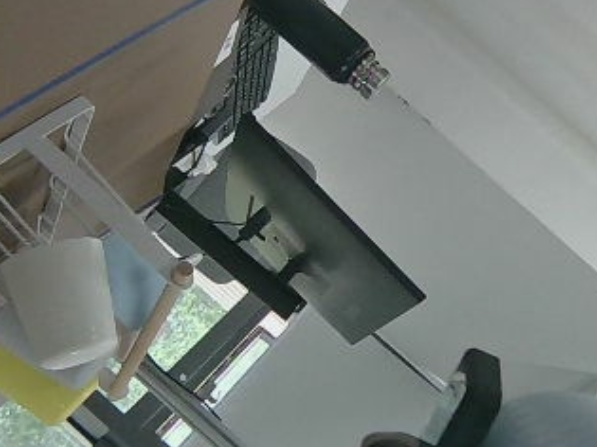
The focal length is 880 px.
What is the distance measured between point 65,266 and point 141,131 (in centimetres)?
29.5

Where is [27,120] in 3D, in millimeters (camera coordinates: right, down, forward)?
(-206, -79, 692)

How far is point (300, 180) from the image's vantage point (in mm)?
1072

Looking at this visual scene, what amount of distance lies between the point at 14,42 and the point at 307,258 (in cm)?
71.7

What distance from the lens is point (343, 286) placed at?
4.053ft

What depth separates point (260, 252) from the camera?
4.949 feet

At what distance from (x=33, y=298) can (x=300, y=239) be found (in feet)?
1.96

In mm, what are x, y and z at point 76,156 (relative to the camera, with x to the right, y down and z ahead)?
(-193, -59, 787)

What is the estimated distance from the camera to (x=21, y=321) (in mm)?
675

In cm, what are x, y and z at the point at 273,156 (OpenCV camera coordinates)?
(-3.0, -8.2, 108.2)

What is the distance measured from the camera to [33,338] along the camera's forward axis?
2.181 feet

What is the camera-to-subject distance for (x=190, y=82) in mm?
940

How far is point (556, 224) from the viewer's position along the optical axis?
2447 millimetres

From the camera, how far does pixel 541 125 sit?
2615 millimetres

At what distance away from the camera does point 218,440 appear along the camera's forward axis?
4.594 feet
